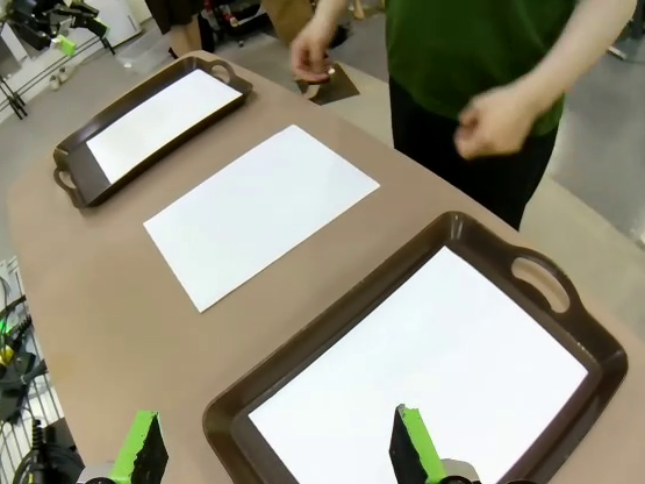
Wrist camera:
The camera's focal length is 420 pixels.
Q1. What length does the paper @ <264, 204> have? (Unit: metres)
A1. 0.29

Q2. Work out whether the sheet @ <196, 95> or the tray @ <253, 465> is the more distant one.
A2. sheet

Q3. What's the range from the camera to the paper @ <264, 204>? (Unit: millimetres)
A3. 586

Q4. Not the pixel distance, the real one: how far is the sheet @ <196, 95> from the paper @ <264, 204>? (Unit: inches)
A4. 15

